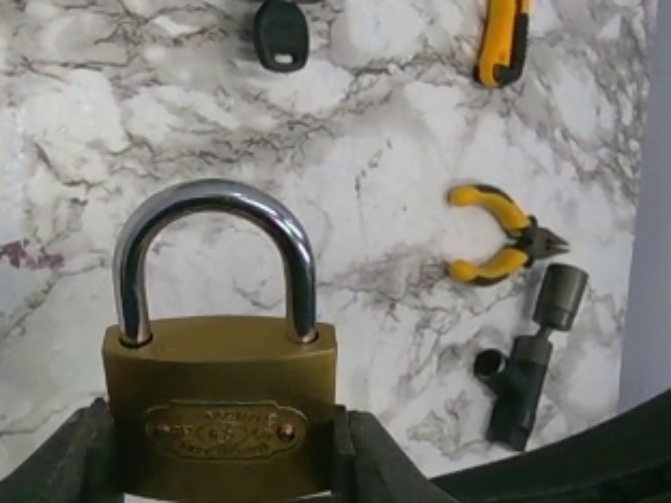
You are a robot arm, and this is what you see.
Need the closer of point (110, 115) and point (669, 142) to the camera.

point (110, 115)

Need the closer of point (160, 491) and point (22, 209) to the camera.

point (160, 491)

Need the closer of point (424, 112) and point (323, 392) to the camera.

point (323, 392)

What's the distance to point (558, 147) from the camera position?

about 612mm

